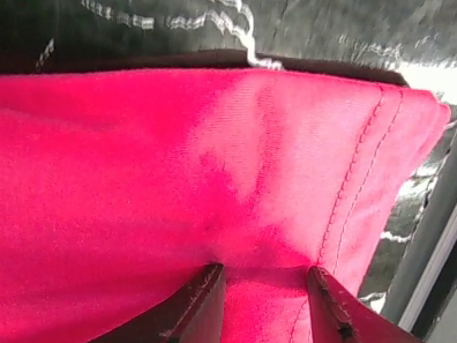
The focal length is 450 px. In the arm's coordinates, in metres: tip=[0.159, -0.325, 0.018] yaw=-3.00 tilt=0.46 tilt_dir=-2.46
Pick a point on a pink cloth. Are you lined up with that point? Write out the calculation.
Pink cloth: pixel (64, 198)
Spot straight below the gripper: (261, 277)
Offset right in the picture ~ -0.052 m
Offset up in the picture ~ 0.042 m
Picture right, in the arm's axes = (cos(yaw), sin(yaw)) = (cos(-3.00), sin(-3.00)) = (-0.990, -0.141)
Picture up, in the arm's axes = (-sin(yaw), cos(yaw)) = (0.141, -0.990)
Move = offset right * picture right + offset up * picture up = -0.052 * (-0.990, -0.141) + 0.042 * (0.141, -0.990) = (0.057, -0.034) m
New position = tip + move = (0.159, -0.325) + (0.057, -0.034) = (0.216, -0.359) m
Distance to move = sqrt(0.057**2 + (-0.034)**2) = 0.066 m
Lined up (within 0.02 m)? 0.066 >= 0.02, so no
